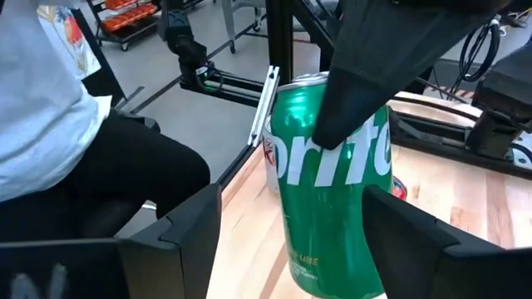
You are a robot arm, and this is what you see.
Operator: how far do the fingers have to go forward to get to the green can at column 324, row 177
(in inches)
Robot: I'd say 0.5 inches.
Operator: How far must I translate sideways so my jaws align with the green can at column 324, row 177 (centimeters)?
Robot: 1.4 centimeters to the right, approximately.
